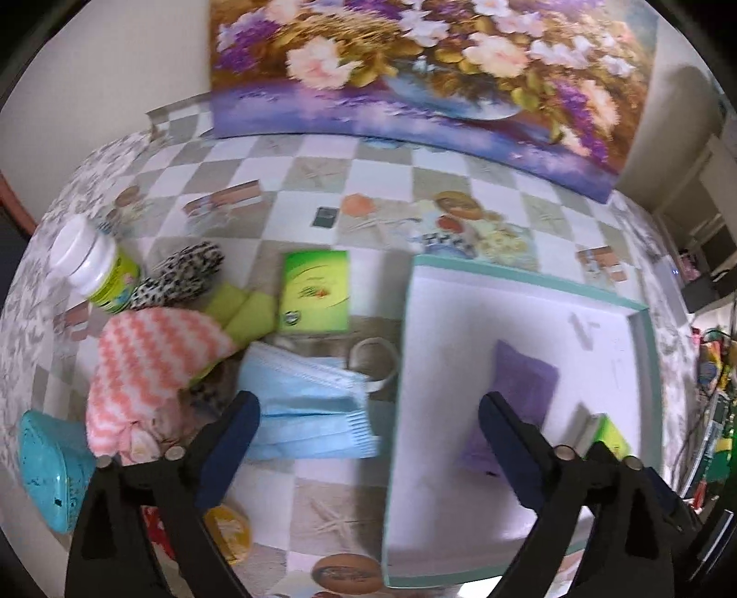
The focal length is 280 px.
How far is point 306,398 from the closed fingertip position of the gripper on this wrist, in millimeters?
57

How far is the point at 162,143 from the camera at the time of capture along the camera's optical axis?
1.027 ft

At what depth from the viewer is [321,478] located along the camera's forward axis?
0.554ft

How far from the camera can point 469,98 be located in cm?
24.6

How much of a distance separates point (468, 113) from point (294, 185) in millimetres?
227

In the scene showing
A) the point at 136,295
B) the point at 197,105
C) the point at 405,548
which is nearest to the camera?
the point at 405,548

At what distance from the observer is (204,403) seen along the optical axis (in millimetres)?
181

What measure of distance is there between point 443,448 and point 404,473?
0.03 m

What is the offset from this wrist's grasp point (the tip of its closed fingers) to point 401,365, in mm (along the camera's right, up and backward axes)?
(22, 4, -42)

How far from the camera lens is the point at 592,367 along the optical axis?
0.20 m

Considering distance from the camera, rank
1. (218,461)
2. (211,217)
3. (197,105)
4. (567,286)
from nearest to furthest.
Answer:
(218,461)
(567,286)
(211,217)
(197,105)

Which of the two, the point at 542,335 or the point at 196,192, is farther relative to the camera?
the point at 196,192

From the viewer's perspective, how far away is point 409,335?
20.8cm

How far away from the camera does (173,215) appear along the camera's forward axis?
0.25 metres

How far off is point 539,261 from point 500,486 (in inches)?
8.37

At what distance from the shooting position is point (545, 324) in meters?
0.22

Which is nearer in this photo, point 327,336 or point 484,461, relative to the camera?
point 484,461

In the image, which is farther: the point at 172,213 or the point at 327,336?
the point at 172,213

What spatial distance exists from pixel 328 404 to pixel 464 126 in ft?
1.11

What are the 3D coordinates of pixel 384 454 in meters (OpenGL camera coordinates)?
(0.012, -0.096, -0.177)

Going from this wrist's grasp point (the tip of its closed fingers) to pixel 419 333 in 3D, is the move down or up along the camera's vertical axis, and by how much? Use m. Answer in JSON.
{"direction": "up", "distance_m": 0.021}

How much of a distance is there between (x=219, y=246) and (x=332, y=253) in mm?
117

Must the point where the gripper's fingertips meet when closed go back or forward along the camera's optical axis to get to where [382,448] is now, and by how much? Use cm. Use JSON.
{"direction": "forward", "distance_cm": 4.8}

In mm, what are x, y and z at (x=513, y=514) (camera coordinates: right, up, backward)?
(113, -153, -156)

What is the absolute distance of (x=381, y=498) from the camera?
0.542 ft

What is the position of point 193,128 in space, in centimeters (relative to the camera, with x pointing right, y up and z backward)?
(-28.0, 30.3, -31.6)

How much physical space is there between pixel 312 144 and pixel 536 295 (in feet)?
0.99
